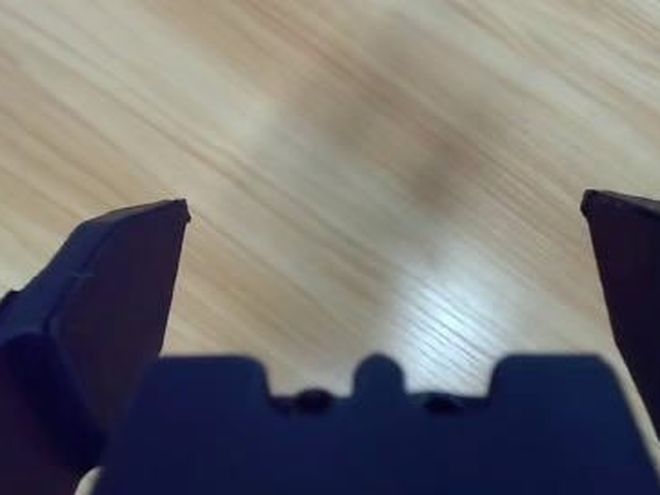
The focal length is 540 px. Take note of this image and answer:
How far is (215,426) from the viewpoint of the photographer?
0.176 ft

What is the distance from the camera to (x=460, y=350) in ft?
0.956

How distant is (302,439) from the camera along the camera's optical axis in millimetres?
51

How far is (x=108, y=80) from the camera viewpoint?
12.12 inches

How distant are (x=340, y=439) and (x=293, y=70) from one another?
27.3 cm

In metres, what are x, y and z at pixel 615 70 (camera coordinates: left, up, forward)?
(-0.156, 0.097, 0.281)

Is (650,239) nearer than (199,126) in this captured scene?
Yes

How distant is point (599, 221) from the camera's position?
0.109 m

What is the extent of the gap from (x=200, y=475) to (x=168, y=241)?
0.069 meters

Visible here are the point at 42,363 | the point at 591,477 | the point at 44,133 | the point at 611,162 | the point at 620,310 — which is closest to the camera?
the point at 591,477

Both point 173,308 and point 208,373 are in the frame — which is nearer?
point 208,373

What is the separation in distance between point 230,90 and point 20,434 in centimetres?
25.3

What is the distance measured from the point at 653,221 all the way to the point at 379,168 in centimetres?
21.0

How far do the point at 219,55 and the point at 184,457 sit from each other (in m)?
0.284

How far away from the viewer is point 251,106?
0.986 ft

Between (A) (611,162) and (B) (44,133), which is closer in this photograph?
(A) (611,162)

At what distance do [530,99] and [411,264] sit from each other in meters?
0.112

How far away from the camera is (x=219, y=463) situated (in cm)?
5.0

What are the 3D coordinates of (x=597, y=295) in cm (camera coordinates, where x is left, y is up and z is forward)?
(-14.5, -2.6, 28.4)

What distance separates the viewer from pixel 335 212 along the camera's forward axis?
297 millimetres

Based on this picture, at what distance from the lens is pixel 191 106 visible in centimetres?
30.4

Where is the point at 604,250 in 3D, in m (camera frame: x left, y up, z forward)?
(-0.057, -0.001, 0.108)

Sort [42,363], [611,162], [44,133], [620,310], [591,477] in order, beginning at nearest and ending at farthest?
[591,477], [42,363], [620,310], [611,162], [44,133]
